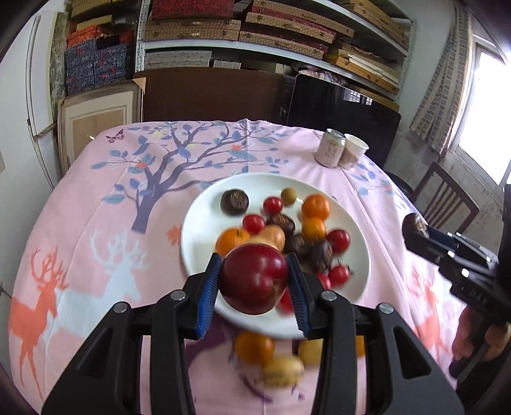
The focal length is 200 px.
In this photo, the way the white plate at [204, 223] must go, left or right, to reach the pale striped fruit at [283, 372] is right.
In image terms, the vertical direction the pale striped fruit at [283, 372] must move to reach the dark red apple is up.
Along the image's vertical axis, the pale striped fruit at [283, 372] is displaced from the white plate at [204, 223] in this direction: down.
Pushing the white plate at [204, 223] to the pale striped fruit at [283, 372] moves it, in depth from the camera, closer
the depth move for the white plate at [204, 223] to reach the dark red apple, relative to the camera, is closer
